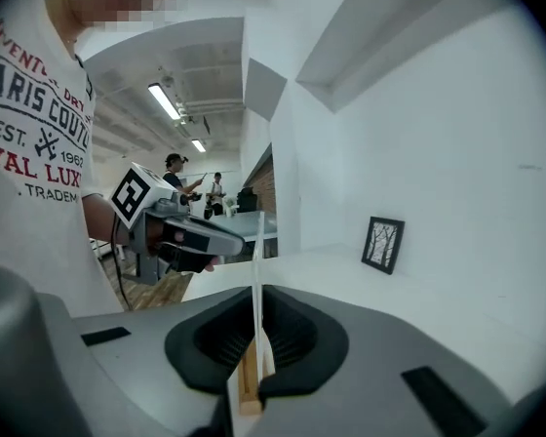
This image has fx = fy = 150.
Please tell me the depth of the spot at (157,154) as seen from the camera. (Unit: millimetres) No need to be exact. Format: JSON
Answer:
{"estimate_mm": 3474}
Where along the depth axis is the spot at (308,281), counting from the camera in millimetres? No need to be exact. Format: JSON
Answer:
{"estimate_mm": 388}
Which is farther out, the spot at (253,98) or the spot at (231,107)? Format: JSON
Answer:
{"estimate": "spot at (231,107)"}
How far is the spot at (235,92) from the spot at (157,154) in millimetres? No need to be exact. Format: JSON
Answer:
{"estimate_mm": 3051}
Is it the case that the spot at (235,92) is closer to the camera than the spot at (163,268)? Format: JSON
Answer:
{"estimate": false}
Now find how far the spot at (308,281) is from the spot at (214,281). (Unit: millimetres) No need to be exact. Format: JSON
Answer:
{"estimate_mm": 272}
